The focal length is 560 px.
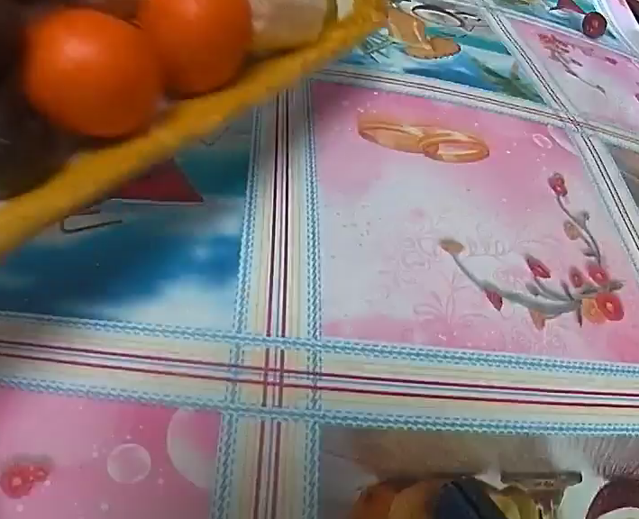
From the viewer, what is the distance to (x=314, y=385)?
0.427 feet

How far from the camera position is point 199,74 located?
0.433ft

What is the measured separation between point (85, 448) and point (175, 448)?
2.0cm

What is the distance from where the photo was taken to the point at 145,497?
10.3cm

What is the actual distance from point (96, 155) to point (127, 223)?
42 millimetres

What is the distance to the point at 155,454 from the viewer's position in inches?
4.35

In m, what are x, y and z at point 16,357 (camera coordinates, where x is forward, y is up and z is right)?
(0.120, -0.023, -0.074)

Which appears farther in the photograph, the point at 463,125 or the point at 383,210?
the point at 463,125

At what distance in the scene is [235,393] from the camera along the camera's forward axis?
0.125 metres

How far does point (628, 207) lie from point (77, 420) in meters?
0.222

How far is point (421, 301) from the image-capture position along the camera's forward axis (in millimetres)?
154

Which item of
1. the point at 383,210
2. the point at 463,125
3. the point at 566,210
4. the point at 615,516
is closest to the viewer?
the point at 615,516

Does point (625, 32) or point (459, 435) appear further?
point (625, 32)

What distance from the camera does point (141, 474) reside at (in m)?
0.107

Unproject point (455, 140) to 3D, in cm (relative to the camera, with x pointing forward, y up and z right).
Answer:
(21.4, 4.8, 5.5)

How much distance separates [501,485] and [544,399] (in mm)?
30

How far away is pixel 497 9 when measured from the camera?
1.159 feet

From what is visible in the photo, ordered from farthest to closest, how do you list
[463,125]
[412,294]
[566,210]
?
[463,125] → [566,210] → [412,294]

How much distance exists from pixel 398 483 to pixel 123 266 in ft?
0.299

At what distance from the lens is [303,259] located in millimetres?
157

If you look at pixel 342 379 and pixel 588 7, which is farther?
pixel 588 7

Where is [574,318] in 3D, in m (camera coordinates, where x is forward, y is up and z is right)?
(0.162, -0.016, 0.081)

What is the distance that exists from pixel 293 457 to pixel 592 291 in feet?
0.387
